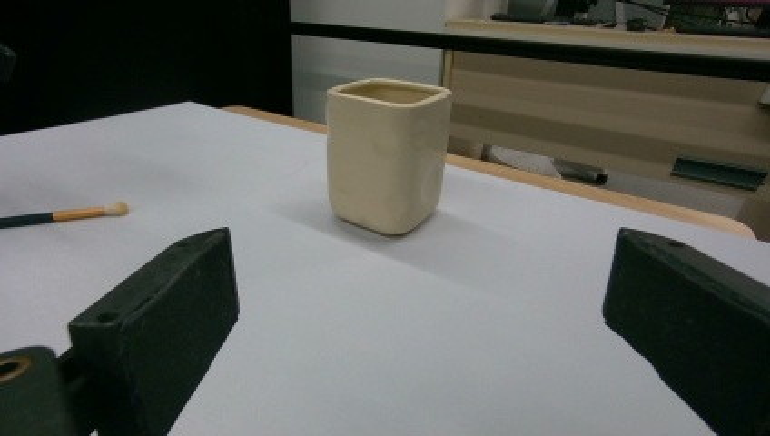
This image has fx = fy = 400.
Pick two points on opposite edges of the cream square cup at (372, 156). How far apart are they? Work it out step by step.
True span ≈ 9.2 cm
Edge pixels: (327, 156), (444, 156)
Span in pixels = 444 − 327 = 117 px
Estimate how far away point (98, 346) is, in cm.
5.7
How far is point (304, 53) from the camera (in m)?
1.751
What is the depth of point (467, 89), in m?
1.464
